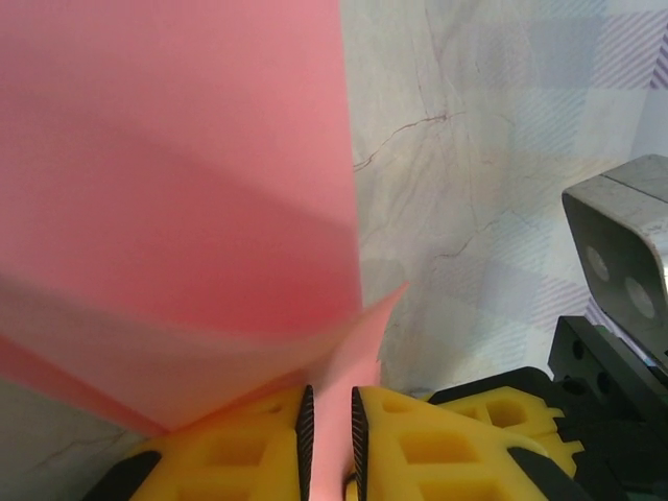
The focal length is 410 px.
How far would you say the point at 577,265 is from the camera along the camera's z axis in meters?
0.384

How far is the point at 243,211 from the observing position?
71 mm

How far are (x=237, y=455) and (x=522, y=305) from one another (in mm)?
225

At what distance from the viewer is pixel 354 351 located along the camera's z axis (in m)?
0.110

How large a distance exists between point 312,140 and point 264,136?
12 mm

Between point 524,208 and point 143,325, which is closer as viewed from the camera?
point 143,325

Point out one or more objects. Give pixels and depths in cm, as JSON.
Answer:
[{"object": "paper", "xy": [179, 188], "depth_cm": 6.1}]

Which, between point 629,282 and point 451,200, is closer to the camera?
point 629,282

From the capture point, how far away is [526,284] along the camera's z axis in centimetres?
24.3

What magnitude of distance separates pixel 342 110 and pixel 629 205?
67 millimetres

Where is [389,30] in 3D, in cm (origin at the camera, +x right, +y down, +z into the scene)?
(1.3, -4.8, 8.9)

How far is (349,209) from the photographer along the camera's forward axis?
0.094 metres

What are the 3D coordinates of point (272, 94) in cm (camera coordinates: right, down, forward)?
(-0.9, -2.7, 7.0)

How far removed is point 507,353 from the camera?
25.3 centimetres

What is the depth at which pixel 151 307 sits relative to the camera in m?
0.062

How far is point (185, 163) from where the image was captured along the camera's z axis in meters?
0.061

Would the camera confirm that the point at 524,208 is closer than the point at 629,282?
No

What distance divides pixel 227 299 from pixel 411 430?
0.039 m
